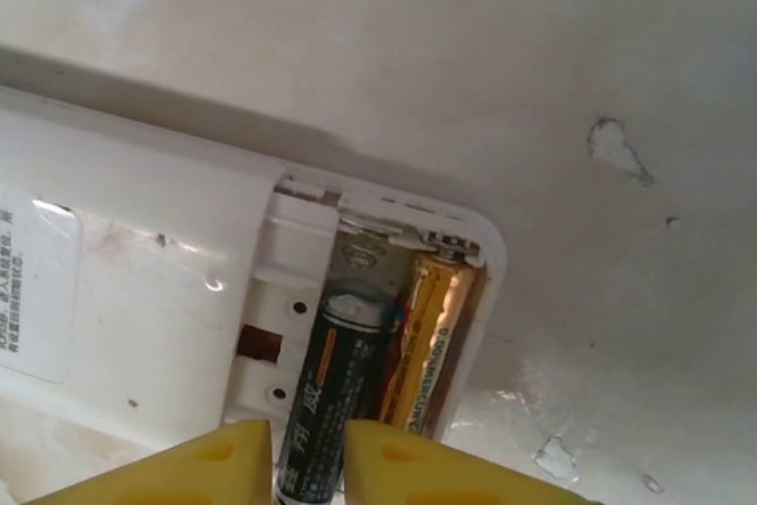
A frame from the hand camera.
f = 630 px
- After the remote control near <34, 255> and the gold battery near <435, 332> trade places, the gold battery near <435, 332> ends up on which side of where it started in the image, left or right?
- left
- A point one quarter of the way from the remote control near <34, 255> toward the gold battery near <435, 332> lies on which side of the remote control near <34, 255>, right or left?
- right
